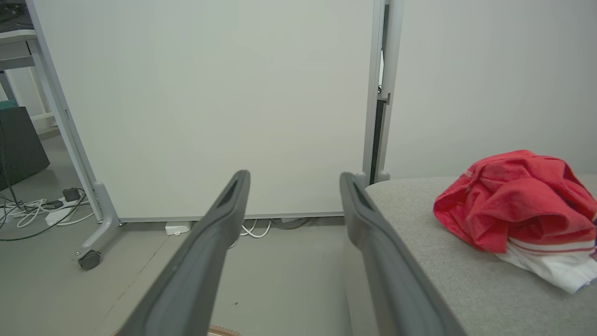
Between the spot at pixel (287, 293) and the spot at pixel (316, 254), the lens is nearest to the spot at pixel (287, 293).
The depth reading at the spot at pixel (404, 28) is 60.1 cm.
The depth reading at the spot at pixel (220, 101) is 69.4 cm.
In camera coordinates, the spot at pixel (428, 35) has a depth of 60.4 cm.
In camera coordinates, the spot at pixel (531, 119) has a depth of 68.7 cm.
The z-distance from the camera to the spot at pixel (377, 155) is 76.5 cm.
